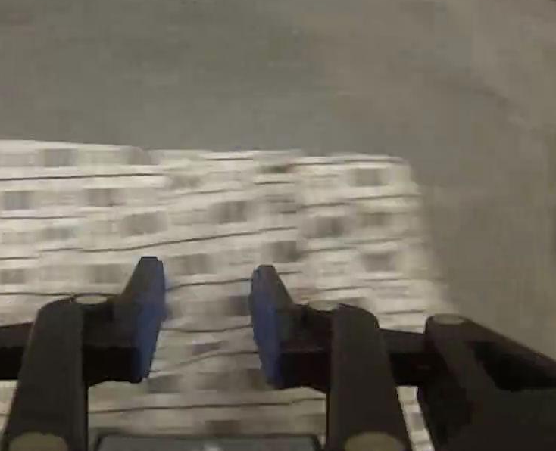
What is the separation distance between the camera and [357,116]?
24.2 centimetres

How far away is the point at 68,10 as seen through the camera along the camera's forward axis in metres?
0.247

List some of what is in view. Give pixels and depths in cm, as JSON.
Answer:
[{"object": "grey table", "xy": [129, 1], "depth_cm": 26.2}]

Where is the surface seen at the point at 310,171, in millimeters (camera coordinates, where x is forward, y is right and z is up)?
(216, 13, 21)

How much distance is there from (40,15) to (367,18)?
175 mm

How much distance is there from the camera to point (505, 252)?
0.703ft

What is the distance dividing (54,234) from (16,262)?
0.016m

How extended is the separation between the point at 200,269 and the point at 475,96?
178 mm

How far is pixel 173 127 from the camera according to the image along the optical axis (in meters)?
0.214

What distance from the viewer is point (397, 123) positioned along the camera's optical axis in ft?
0.809

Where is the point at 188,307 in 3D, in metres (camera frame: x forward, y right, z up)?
(0.160, -0.025, -0.024)

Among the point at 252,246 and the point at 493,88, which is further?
the point at 493,88

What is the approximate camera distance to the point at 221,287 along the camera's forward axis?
0.575ft

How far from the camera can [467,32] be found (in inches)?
12.44

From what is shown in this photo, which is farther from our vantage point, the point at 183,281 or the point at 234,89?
the point at 234,89

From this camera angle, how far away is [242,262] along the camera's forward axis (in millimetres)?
185

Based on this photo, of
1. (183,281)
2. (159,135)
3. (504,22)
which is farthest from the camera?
(504,22)

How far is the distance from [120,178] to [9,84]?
70mm
